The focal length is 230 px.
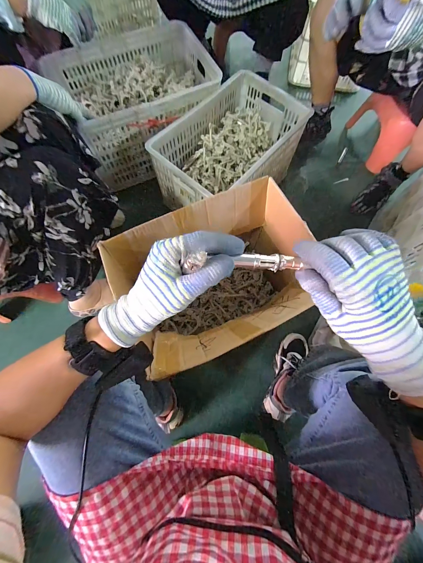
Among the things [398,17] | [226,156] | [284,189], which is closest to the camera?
[398,17]

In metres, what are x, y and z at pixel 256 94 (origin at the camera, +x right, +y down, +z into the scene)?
(0.152, -0.638, 0.790)

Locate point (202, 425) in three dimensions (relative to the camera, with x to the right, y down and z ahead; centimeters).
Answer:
(-2.7, 42.4, 68.3)

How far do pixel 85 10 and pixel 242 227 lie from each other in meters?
0.808

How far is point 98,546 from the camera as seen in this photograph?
300 millimetres

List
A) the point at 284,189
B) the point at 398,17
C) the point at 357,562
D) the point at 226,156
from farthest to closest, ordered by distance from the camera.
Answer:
1. the point at 284,189
2. the point at 226,156
3. the point at 398,17
4. the point at 357,562

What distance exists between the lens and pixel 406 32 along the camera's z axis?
43.6 centimetres

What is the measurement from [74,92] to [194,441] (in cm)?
115.0

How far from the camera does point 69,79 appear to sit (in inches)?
31.81

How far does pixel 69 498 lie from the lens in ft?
0.933

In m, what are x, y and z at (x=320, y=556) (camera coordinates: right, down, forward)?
(0.147, 0.371, 0.312)

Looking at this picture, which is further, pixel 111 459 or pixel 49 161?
pixel 49 161

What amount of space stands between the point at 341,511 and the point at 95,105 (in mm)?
1170

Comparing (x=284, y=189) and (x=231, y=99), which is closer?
(x=231, y=99)

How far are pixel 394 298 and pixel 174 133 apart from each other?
0.746 meters

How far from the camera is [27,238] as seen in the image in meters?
0.514

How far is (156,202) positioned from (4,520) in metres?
0.993

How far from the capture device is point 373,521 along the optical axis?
0.931ft

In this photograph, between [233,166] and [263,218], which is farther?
[233,166]

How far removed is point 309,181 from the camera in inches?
38.15

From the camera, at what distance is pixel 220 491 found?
0.340 metres

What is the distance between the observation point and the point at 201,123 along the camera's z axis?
30.34 inches

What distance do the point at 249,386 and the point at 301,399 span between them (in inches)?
7.99
